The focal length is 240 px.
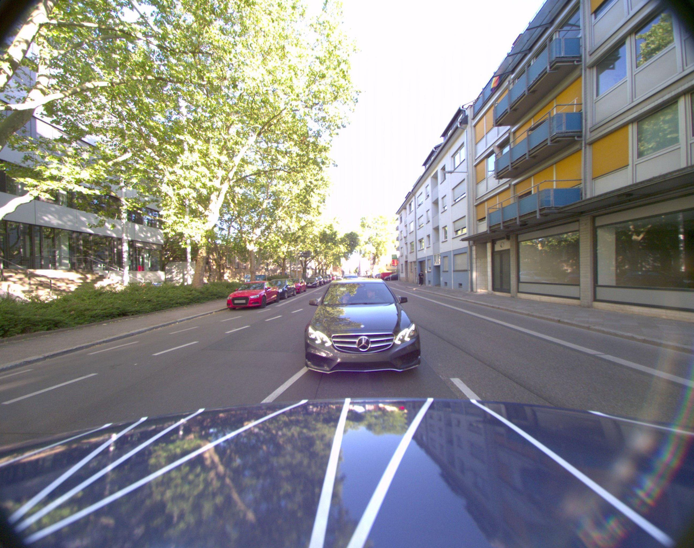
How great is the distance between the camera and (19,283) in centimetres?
1184

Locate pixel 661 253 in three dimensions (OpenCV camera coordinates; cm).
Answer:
(1631, -122, 1269)

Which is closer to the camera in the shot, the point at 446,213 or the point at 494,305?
the point at 494,305

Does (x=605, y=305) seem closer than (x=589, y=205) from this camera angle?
No

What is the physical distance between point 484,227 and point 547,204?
23.7 ft

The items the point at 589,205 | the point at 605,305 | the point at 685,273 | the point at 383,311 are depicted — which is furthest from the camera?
the point at 685,273

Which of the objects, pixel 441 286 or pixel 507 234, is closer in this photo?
pixel 507 234

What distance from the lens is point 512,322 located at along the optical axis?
829 centimetres

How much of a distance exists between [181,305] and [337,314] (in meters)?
11.4

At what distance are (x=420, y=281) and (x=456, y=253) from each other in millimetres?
8247

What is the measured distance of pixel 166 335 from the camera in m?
7.87

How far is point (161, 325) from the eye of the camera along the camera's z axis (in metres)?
8.96

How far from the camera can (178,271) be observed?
36.9 meters

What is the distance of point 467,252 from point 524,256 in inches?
215

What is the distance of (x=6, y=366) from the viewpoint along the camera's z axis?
16.6 feet

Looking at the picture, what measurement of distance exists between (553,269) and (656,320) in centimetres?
626

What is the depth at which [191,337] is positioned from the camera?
7332 millimetres

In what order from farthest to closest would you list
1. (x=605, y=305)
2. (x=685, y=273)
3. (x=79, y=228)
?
(x=79, y=228) > (x=685, y=273) > (x=605, y=305)

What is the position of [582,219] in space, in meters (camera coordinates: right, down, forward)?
(8.65, -2.14, 9.01)

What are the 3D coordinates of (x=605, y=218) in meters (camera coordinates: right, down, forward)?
(8.79, -1.99, 8.32)

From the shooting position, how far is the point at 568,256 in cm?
1276

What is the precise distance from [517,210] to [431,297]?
8.24 meters

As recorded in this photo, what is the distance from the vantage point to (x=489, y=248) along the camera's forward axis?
15.2 meters
